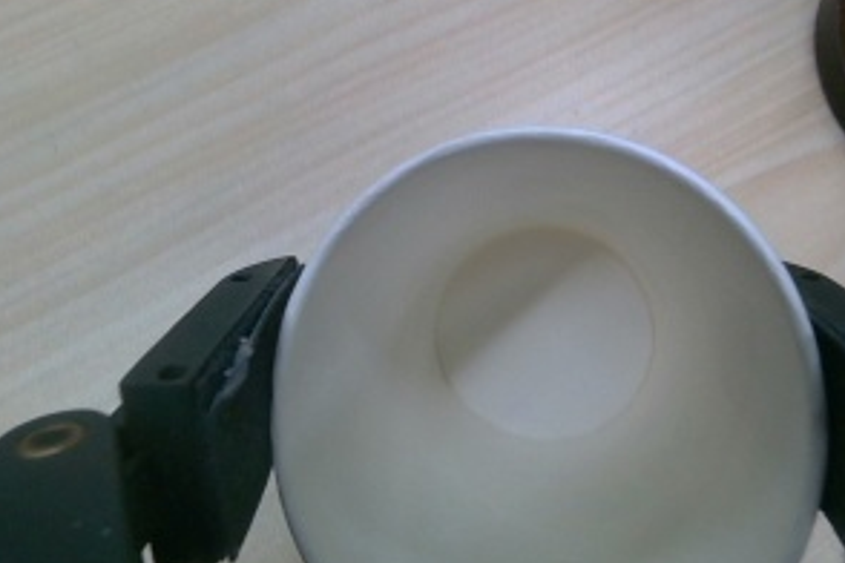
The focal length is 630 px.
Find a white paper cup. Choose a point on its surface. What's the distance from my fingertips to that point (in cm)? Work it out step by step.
Where the fingertips would meet: pixel (511, 297), depth ≈ 11.4 cm
White paper cup: pixel (642, 334), depth ≈ 12.5 cm
Ahead = object depth - fingertip depth = 12.5 - 11.4 = 1.1 cm
Right of the fingertips ≈ 2.7 cm
Down from the fingertips ≈ 0.8 cm
Distance = sqrt(ahead^2 + right^2 + down^2) = sqrt(1.1^2 + 2.7^2 + 0.8^2) = 3.0 cm
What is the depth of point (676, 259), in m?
0.098
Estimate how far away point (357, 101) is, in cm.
18.1
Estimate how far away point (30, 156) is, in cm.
17.2
